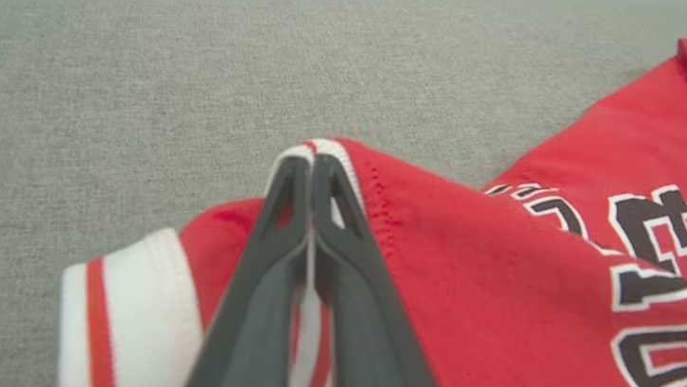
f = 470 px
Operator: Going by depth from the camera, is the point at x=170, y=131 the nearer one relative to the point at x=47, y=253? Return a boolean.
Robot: false
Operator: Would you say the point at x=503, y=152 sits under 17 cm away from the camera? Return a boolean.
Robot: false
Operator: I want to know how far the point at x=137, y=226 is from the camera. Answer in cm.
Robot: 16.3 cm
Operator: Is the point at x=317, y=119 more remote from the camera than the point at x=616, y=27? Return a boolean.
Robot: false
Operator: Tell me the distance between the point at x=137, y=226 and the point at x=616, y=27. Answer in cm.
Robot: 36.5 cm
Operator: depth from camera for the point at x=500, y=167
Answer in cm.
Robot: 22.4 cm
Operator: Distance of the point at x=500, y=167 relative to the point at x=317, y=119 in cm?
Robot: 8.8 cm
